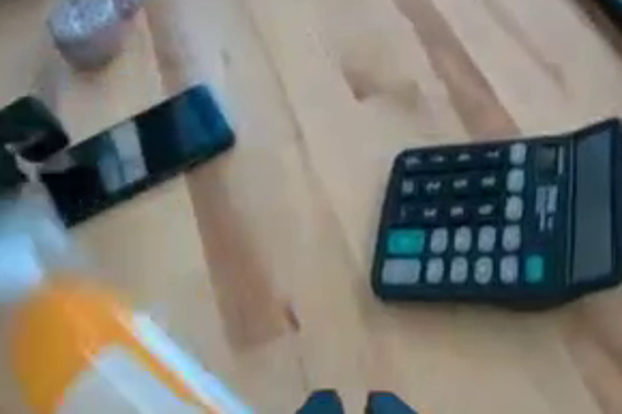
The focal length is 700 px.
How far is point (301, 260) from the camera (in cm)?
45.7
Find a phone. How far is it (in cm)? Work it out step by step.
Pixel: (172, 136)
Edge pixels: (51, 196), (221, 113)
Size in the image = √((221 − 51)² + (196 − 113)²) = 189 px
Physical size ≈ 14.4 cm
Distance from the camera = focal length × physical size / size in the image = 700 × 14.4 / 189 = 53.3 cm
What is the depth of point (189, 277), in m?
0.47
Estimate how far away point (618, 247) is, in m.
0.36
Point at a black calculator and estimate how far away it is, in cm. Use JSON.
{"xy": [507, 213], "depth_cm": 41.0}
